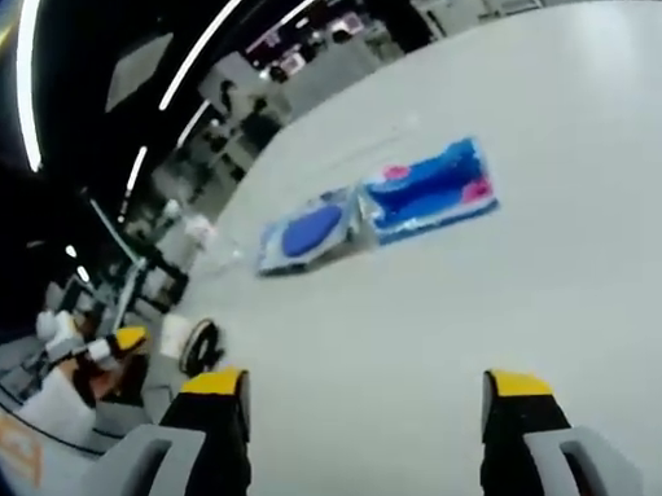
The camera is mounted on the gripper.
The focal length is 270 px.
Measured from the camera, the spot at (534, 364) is 12 cm away.
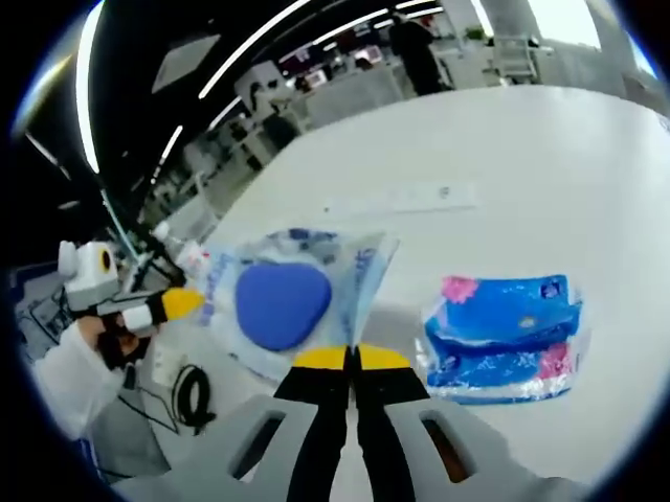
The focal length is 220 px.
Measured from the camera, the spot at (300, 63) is 247 cm away.
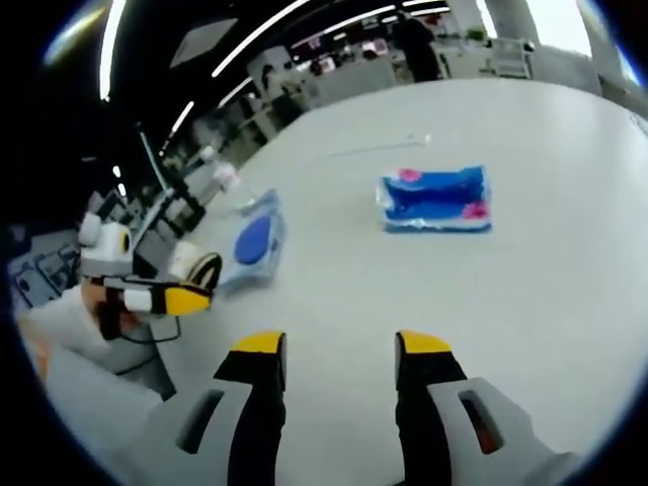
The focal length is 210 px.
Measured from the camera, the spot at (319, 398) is 15 cm away.
